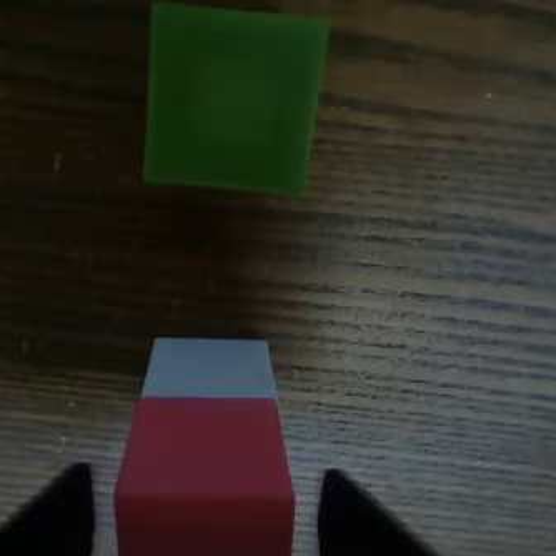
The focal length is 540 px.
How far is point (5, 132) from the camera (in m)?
0.110
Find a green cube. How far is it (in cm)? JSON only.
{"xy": [235, 60], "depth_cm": 8.0}
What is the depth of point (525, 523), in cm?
14.2
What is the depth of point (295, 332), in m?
0.124
